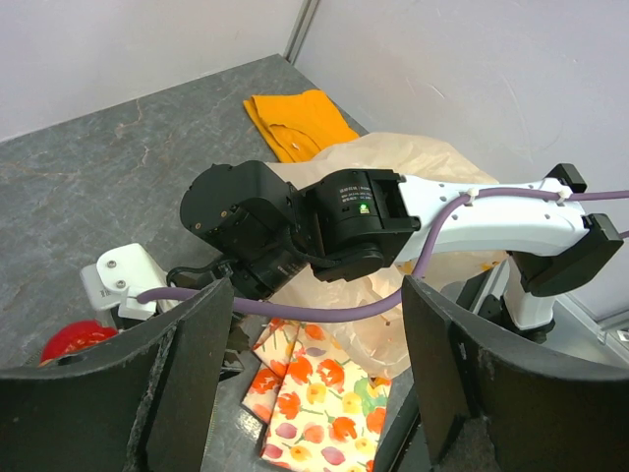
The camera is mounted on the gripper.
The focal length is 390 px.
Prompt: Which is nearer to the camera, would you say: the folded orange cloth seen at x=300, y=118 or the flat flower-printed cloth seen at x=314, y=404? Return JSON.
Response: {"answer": "flat flower-printed cloth"}

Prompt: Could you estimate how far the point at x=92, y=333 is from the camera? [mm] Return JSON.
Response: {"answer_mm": 403}

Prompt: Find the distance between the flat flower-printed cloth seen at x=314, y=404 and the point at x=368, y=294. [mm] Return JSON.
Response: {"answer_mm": 172}

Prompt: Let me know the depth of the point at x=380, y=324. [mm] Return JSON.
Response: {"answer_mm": 491}

